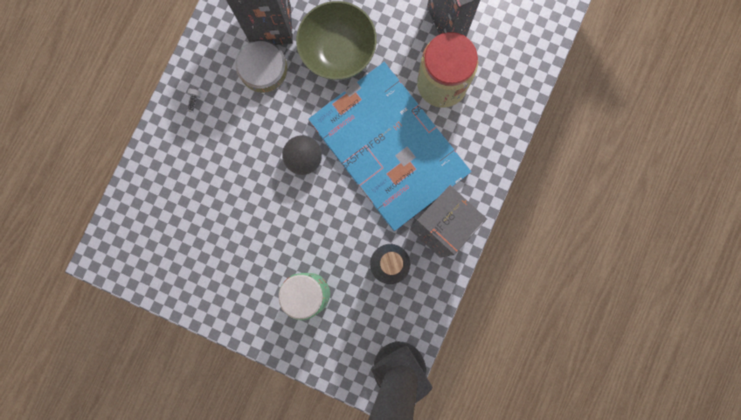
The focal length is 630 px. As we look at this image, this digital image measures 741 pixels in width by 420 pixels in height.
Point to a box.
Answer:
[448, 223]

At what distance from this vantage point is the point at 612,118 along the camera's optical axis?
1818 mm

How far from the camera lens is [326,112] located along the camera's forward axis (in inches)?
42.11

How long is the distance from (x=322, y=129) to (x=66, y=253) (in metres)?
1.107

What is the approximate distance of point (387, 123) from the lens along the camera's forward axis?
1067 millimetres

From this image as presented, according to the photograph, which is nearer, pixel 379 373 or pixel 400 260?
pixel 400 260

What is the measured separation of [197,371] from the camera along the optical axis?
1.761 meters

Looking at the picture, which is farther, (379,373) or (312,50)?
(312,50)

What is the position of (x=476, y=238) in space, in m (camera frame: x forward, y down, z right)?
(1.065, 0.048, 0.180)

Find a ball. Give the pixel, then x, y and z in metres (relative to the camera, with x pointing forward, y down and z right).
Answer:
[301,155], at (1.015, -0.088, -0.111)

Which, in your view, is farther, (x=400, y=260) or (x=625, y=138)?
(x=625, y=138)

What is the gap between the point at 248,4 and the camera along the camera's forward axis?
932 millimetres

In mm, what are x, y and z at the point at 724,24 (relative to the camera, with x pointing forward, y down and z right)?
(1842, -546, 1041)

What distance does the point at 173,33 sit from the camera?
6.090 ft

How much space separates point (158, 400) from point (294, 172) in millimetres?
1041

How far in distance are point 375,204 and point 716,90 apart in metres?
1.304

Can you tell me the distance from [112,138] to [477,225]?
1.334 meters

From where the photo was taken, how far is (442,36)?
0.962 meters

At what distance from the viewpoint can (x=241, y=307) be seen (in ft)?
3.472
